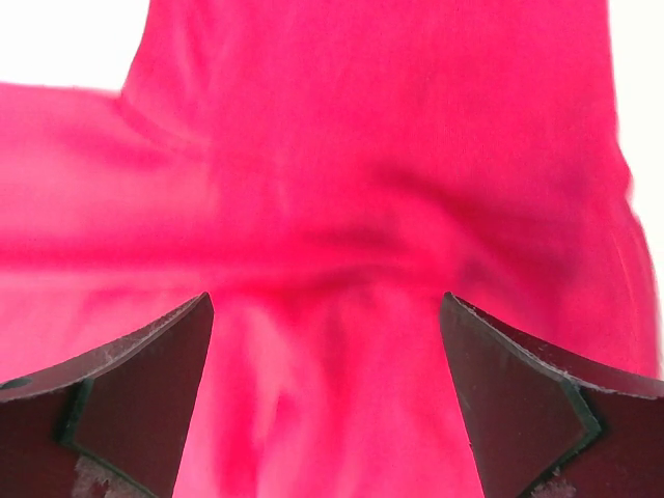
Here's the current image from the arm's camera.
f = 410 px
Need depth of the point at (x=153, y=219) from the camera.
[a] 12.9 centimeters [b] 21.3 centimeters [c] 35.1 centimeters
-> b
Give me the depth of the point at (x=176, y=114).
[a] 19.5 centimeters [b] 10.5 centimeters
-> a
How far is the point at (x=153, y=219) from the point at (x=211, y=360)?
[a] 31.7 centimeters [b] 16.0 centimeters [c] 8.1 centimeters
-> c
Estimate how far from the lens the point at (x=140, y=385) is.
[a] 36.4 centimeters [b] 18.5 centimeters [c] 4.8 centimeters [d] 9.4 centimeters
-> d
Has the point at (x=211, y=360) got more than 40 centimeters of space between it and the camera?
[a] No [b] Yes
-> a
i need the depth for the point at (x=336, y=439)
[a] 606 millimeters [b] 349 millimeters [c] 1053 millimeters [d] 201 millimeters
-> d
